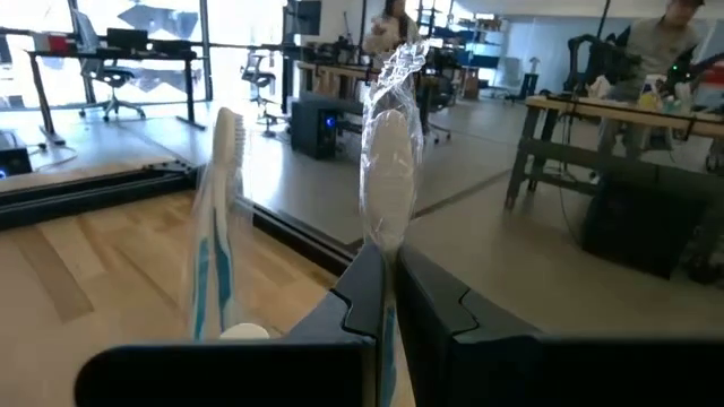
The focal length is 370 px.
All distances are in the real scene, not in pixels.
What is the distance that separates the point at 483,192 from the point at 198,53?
3.530 m

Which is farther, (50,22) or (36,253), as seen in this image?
(50,22)

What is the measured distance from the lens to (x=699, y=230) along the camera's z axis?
1938 millimetres

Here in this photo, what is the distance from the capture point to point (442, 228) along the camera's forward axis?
231.4 cm

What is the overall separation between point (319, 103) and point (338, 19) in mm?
1254

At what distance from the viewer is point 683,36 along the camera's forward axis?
2.377 meters

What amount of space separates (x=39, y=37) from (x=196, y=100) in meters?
1.494

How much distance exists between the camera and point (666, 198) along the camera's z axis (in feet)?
6.325

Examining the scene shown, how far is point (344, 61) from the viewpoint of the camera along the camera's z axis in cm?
373.6

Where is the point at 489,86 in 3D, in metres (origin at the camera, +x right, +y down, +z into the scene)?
(1.566, -1.372, 4.432)

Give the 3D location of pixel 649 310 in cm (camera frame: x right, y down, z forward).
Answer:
(139.5, 53.4, 174.5)

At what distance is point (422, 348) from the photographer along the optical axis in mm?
75

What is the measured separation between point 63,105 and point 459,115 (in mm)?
4284

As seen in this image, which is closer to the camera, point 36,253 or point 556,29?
point 36,253

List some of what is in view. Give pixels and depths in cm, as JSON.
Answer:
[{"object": "holder", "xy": [216, 227], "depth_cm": 20.5}, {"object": "plastic-wrapped toothbrush", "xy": [387, 148], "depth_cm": 9.7}]

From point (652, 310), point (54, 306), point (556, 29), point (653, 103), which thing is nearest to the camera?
point (54, 306)

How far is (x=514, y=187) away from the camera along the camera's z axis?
9.083 feet

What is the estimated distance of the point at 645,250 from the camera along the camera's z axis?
6.639ft
